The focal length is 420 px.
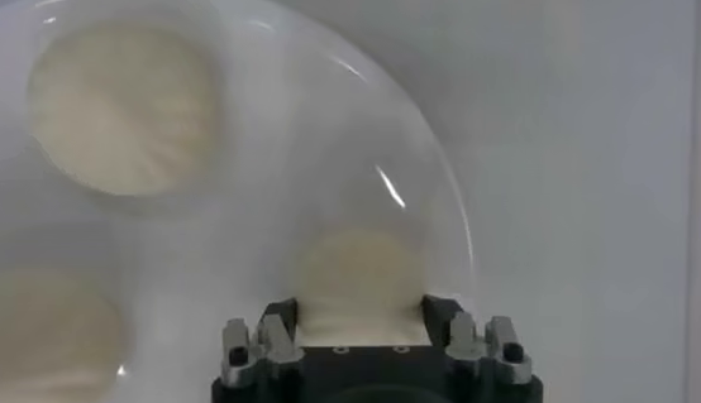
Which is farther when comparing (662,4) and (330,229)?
(662,4)

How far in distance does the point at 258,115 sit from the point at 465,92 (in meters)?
0.14

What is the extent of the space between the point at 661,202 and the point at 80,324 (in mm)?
403

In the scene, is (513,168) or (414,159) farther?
(513,168)

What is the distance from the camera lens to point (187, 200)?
217 mm

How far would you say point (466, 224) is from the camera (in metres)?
0.27

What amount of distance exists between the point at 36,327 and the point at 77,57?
0.465ft

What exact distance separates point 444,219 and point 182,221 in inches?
5.96

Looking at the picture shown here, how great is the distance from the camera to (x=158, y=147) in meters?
0.21

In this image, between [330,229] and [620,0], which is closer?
[330,229]

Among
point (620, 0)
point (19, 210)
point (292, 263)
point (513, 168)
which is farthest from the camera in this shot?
point (620, 0)

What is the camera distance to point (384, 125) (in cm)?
23.8

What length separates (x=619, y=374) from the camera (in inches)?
12.39

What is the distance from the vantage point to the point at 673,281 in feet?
1.09

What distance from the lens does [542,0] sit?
0.29m

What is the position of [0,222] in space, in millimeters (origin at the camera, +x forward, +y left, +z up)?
(191, 165, -10)

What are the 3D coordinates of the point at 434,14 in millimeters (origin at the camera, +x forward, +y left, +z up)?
(268, -53, 119)

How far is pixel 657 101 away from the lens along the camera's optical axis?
12.76 inches

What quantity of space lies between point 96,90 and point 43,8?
0.04 m

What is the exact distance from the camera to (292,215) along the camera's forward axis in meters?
0.25

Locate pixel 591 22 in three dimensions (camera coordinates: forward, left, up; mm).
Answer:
(305, -174, 130)

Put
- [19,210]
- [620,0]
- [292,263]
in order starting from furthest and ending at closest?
[620,0], [292,263], [19,210]

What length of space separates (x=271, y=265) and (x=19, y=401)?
0.511ft
